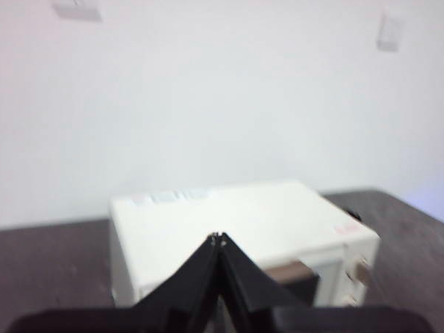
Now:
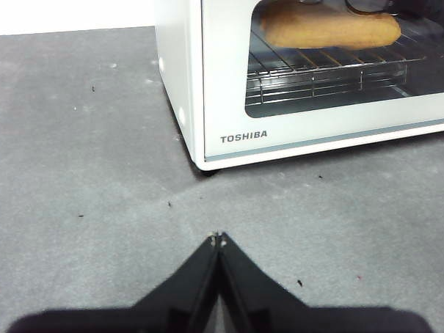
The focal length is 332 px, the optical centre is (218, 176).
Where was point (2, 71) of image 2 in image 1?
out of view
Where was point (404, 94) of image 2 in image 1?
hidden
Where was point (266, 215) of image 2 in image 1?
out of view
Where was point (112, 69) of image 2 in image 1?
[73, 274]
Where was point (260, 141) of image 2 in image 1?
out of view
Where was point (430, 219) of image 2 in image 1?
out of view
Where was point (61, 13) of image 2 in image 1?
[32, 214]
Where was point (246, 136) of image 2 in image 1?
out of view
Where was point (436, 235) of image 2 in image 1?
out of view
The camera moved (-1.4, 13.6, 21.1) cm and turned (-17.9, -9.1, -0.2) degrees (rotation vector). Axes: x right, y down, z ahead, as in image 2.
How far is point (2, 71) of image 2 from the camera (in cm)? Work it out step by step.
In image 1: out of view, so can't triangulate
Depth by eye: about 49.5 cm
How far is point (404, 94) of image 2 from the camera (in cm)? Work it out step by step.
In image 1: hidden, so can't triangulate
Depth by eye: about 29.9 cm
